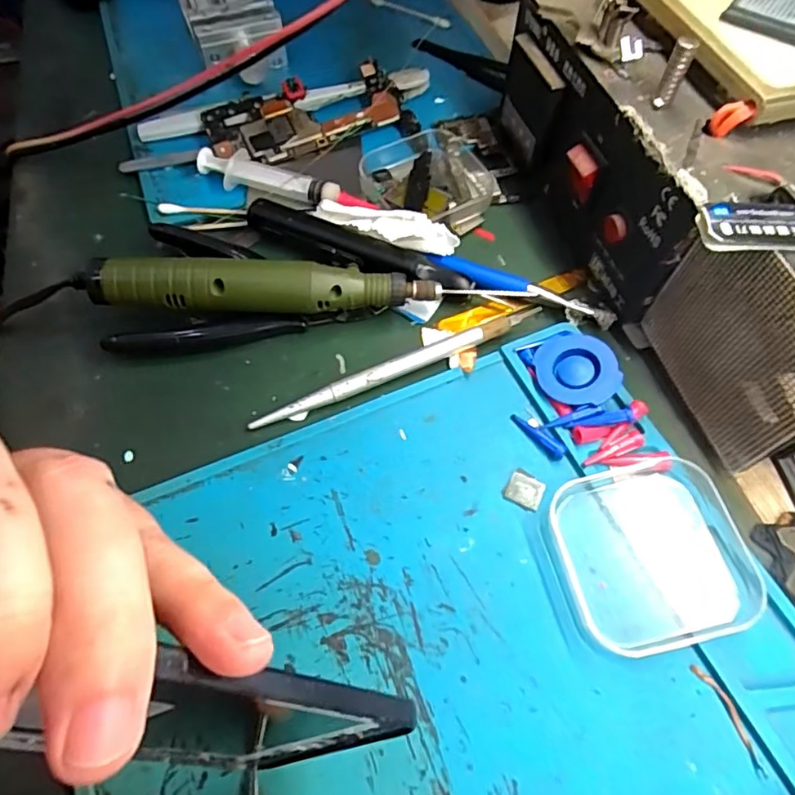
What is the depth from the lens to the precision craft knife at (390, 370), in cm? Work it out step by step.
Edges: (248, 429), (531, 312)
True size parallel to the image plane ≈ 14.3 cm
Size in pixels = √((531 - 248)² + (429 - 312)²) = 306 px
Focal length ≈ 570 px
Distance = focal length · true size / size in pixels = 570 · 14.3 / 306 = 26.6 cm
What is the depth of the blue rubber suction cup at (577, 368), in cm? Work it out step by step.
Edges: (534, 370), (621, 370)
True size parallel to the image plane ≈ 3.9 cm
Size in pixels = 621 - 534 = 87 px
Distance = focal length · true size / size in pixels = 570 · 3.9 / 87 = 25.6 cm
